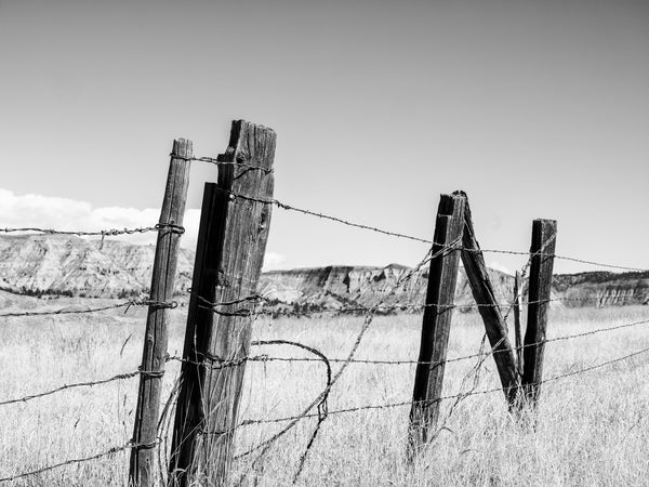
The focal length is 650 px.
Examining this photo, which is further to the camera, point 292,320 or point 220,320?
point 292,320

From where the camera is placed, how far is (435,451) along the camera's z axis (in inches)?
178

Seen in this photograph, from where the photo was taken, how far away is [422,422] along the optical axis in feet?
15.0

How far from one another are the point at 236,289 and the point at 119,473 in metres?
1.38

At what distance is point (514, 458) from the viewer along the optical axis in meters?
4.58

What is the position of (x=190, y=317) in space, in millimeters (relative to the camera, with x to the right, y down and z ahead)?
(-665, 369, 3221)

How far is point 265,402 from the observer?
6113mm

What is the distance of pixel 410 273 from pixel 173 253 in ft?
6.36

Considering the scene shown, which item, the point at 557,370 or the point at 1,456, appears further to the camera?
the point at 557,370

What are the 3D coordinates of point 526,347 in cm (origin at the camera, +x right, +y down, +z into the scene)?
(182, 94, 582)

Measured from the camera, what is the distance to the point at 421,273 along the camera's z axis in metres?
4.69

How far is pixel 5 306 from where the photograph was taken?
27766mm

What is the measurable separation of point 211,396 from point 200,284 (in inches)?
21.9

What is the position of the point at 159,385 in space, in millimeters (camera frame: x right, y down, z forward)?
(-782, 675, 3068)

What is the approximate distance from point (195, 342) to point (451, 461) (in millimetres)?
2162

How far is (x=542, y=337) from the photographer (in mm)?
5910

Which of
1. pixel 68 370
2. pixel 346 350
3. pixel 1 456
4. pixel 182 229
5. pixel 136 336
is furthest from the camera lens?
pixel 136 336

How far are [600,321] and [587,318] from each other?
97.3 inches

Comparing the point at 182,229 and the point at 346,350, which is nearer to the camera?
the point at 182,229

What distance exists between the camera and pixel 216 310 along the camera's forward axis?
312cm

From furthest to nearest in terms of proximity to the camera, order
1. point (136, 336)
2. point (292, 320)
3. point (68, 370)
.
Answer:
point (292, 320)
point (136, 336)
point (68, 370)

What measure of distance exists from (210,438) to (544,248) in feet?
12.5

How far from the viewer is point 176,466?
323cm
